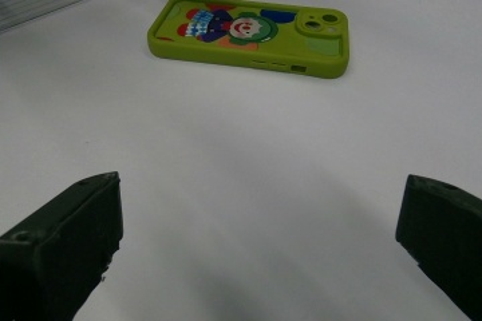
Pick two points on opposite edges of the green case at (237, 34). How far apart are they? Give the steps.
Physical size ≈ 14.9 cm
Endpoints: (152, 27), (348, 45)
Size in the image = sqrt((348 - 152)^2 + (45 - 27)^2) = 197 px
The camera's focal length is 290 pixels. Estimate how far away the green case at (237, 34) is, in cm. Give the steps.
Depth = focal length * physical size / size in the image = 290 * 14.9 / 197 = 21.9 cm
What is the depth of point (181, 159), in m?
0.170
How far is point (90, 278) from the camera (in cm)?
7.1
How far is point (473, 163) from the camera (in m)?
0.164
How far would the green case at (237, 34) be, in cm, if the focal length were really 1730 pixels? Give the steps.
Depth = focal length * physical size / size in the image = 1730 * 14.9 / 197 = 130.8 cm
